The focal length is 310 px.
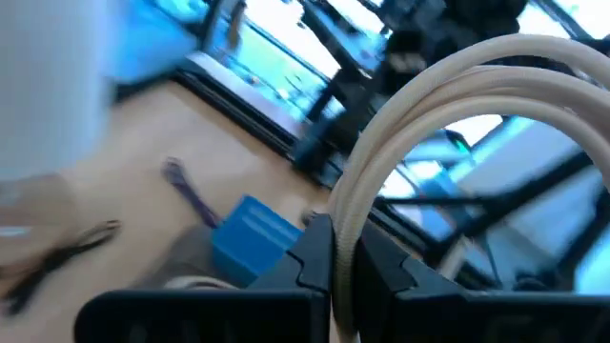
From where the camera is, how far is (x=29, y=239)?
0.32 metres

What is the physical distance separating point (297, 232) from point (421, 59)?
32.6 centimetres

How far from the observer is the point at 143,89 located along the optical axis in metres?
0.60

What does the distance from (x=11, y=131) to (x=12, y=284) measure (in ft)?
0.71

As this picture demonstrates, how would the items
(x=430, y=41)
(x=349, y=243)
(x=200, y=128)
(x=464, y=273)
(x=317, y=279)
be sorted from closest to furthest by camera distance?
(x=317, y=279)
(x=349, y=243)
(x=430, y=41)
(x=200, y=128)
(x=464, y=273)

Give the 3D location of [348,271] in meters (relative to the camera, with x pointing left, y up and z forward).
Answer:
(-0.011, -0.027, 0.087)

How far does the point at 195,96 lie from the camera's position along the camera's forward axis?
0.68 meters

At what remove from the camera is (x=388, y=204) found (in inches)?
28.02

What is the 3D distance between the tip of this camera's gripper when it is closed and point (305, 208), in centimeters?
52.8

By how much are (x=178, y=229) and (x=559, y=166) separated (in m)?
0.67

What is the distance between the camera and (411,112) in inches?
3.60

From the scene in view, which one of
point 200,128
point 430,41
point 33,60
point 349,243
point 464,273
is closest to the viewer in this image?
point 349,243

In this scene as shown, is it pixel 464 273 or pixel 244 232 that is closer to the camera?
pixel 244 232

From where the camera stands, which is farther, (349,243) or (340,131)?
(340,131)

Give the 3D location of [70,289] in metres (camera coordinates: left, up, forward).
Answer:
(0.264, -0.127, 0.338)

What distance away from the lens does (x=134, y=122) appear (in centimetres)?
53.9

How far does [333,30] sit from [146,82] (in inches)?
27.83

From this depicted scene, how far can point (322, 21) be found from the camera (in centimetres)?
108.9

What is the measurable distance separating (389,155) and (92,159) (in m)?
0.50

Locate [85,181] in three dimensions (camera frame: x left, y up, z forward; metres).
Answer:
(0.309, -0.010, 0.423)

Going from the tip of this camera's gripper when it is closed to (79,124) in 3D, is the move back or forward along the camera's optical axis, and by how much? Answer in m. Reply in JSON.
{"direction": "forward", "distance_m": 0.124}

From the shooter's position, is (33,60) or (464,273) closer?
(33,60)

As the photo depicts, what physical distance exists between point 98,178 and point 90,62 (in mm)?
290

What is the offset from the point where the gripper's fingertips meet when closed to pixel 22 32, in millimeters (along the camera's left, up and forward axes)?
(158, 92, 49)

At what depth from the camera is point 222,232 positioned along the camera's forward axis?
16.72 inches

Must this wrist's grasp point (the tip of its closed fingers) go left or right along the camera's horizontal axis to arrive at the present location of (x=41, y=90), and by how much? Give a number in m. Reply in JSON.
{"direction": "left", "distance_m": 0.174}

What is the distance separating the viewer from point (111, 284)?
0.36 m
